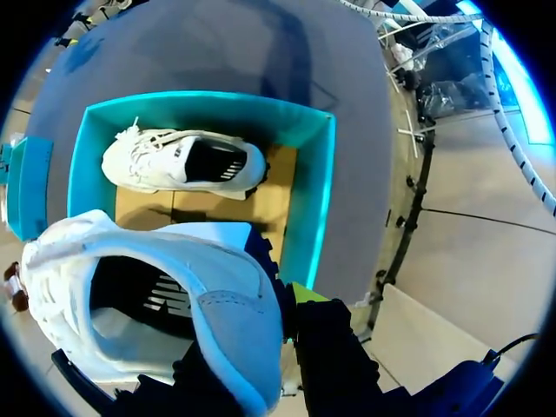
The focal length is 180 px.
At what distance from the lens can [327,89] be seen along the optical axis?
32.4 cm

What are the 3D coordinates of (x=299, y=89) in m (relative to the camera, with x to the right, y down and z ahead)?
(0.047, -0.252, 0.314)

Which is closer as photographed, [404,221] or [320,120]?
[320,120]

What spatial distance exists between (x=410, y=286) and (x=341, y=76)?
1418 mm

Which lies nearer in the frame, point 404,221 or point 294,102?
point 294,102

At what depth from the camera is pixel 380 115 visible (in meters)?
0.350

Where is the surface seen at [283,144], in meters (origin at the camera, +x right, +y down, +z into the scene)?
(0.013, -0.122, 0.313)

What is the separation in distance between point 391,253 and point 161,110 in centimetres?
166.8

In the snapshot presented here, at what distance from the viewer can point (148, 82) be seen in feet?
0.838

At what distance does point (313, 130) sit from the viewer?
230 millimetres

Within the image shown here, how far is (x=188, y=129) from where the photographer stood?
26.8 cm

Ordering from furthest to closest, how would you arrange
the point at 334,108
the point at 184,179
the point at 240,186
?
1. the point at 334,108
2. the point at 240,186
3. the point at 184,179

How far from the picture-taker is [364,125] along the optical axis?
345 mm

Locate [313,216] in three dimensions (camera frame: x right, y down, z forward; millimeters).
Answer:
(44, 5, 217)

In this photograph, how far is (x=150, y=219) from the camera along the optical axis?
0.288m

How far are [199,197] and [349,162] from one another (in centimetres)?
29.8

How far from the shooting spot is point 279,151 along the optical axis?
1.039 feet

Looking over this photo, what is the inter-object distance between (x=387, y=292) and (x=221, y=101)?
1.597m

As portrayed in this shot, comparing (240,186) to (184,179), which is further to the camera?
(240,186)

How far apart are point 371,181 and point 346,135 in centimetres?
11.3

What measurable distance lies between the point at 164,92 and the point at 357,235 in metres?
0.420

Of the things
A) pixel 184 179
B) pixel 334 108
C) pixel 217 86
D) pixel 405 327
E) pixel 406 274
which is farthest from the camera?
pixel 406 274

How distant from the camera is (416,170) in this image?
1.289 m
